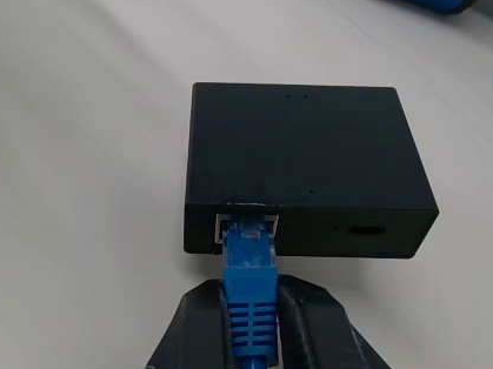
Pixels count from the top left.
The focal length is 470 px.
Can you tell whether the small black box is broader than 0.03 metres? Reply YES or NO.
YES
